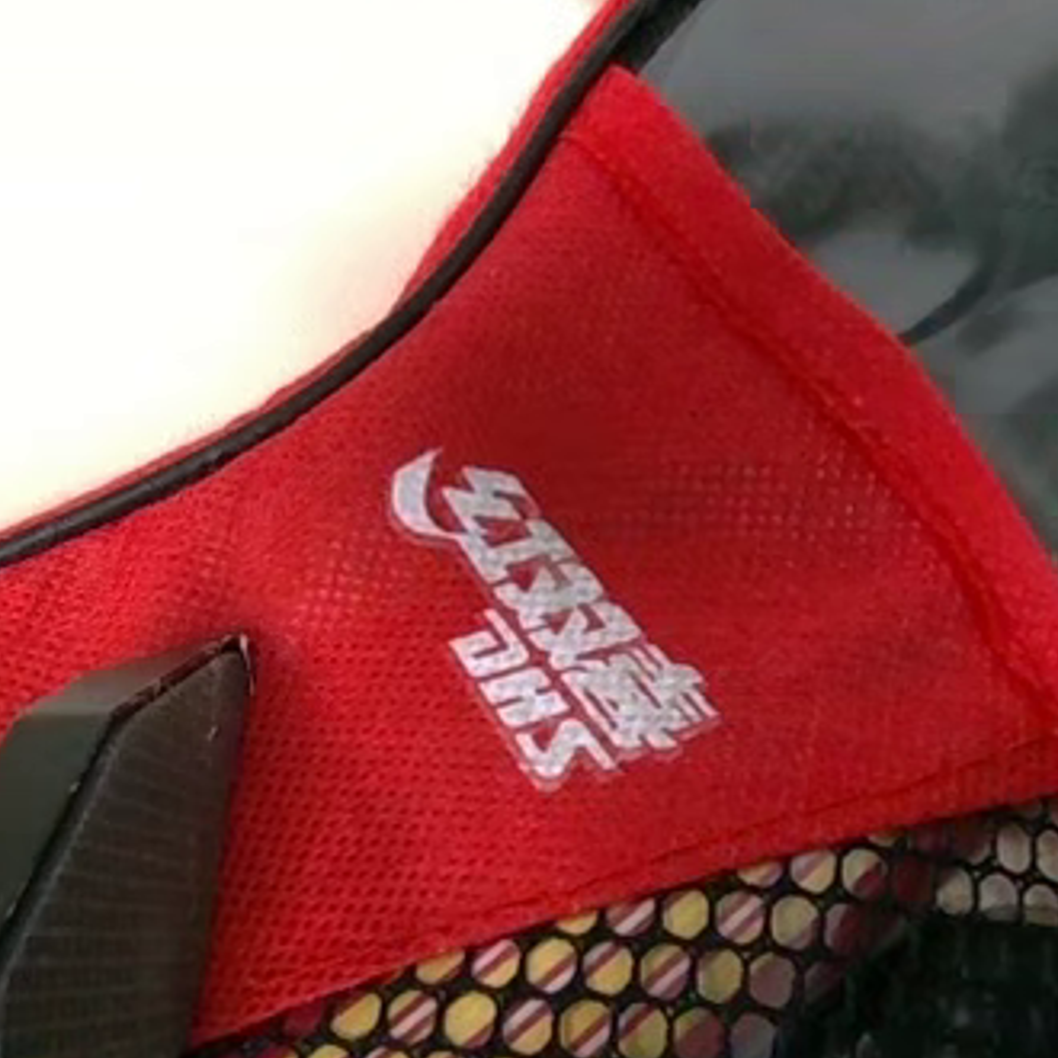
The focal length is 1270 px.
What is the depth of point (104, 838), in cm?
7.2
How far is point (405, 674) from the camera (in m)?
0.102
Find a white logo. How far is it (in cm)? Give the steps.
Pixel: (553, 620)
Edges: (461, 470), (633, 759)
Apparent size = √((633 - 461)² + (759 - 470)²) = 336 px
True size ≈ 2.9 cm
Depth = focal length × true size / apparent size = 1270 × 2.9 / 336 = 11.0 cm
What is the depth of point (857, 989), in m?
0.097
